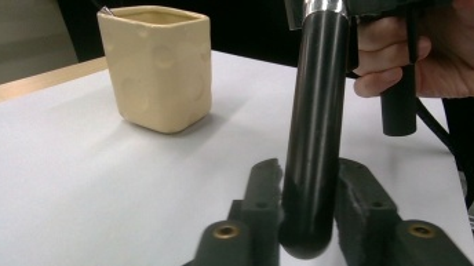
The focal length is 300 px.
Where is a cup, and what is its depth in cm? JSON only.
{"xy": [157, 65], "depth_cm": 26.6}
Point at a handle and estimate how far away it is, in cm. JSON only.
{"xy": [314, 124], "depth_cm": 9.6}
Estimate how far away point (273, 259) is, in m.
0.076
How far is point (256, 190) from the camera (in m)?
0.085
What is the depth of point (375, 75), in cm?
21.0
